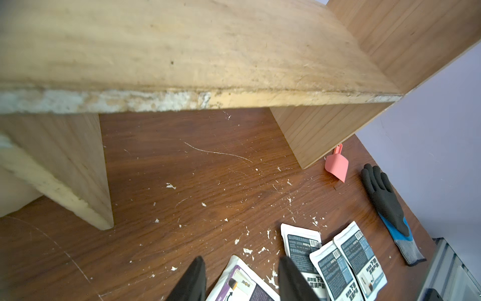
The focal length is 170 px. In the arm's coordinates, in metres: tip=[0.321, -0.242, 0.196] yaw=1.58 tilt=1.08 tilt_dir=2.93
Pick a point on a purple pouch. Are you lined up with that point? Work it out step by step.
Purple pouch: at (241, 283)
Where the gripper would land if it went straight down: (192, 271)
Error right in the image: about 0.072 m
Error up in the image: about -0.014 m
Image right, in the arm's axes = (cos(yaw), sin(yaw)) = (cos(1.58), sin(1.58)) = (-0.009, 1.000)
Image up, in the arm's axes = (-sin(yaw), cos(yaw)) = (-1.000, -0.009)
Move = error right * image right + error up * image up = 0.072 * (-0.009, 1.000) + (-0.014) * (-1.000, -0.009) = (0.013, 0.072) m
Goal = tip + move = (0.321, -0.242) + (0.013, 0.072) = (0.334, -0.170) m
Distance to move = sqrt(0.013^2 + 0.072^2) = 0.073 m
Lined up (within 0.02 m)? 0.073 >= 0.02, so no
